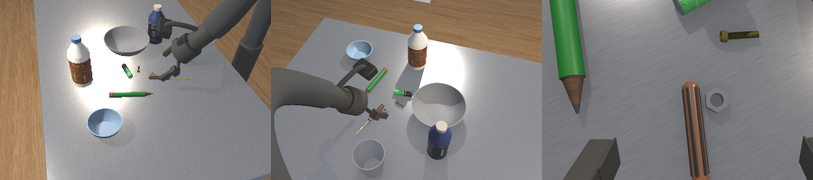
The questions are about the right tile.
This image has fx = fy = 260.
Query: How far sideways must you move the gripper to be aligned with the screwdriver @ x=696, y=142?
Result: left: 0.009 metres
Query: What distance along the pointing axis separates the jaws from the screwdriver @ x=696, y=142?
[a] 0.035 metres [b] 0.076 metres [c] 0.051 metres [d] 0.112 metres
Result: [a]
